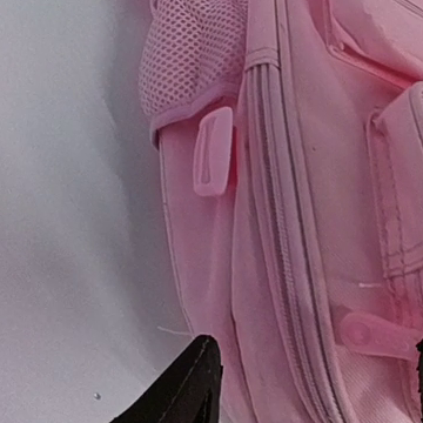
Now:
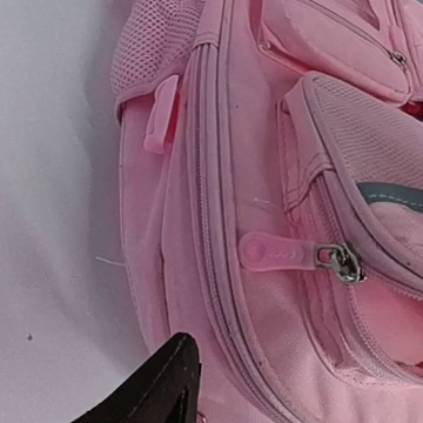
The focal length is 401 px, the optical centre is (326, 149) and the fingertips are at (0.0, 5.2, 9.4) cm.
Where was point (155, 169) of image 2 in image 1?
[207, 211]
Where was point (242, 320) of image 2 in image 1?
[341, 403]
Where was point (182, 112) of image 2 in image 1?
[243, 154]
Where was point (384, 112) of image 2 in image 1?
out of view
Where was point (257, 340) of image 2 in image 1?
[357, 419]
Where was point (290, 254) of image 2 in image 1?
[403, 346]
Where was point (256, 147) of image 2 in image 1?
[340, 197]
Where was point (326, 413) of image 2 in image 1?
out of view
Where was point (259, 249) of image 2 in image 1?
[363, 333]
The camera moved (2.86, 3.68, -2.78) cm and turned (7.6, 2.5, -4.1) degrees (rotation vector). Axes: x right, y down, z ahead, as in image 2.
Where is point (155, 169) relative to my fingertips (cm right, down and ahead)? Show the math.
Same point in image 1: (207, 211)
Lens distortion: significant, but it mostly cancels in the depth
Without the rotation = (207, 211) rotated by (-7.6, -2.5, 4.1) degrees = (178, 258)
Shift in y = 258 - 169 = 89 px
Pixels from centre = 258 - 149 = 109 px
Depth = (focal length * move down - pixels from centre * move ahead) / shift = (401 * 3.68 - 109 * (-2.78)) / 89 = (1475.68 - (-303.02)) / 89 = 1778.7 / 89 = 20.0 cm
Right of the camera: about -9.1 cm
Down from the camera: about 1.1 cm
From the fingertips = (right, down, depth) - fingertips = (-9.1, 1.1, 20.0) - (0.0, 5.2, 9.4) = (-9.1, -4.1, 10.6) cm
Is that point where the fingertips would close? no
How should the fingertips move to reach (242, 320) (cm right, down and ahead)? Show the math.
Same point in image 1: (341, 403)
Lens distortion: too large to triangulate
Depth: about 12.9 cm
Right of the camera: about -2.9 cm
Down from the camera: about 6.0 cm
From the fingertips = (right, down, depth) - fingertips = (-2.9, 6.0, 12.9) - (0.0, 5.2, 9.4) = (-2.9, 0.8, 3.5) cm
Is that point where the fingertips would close? no
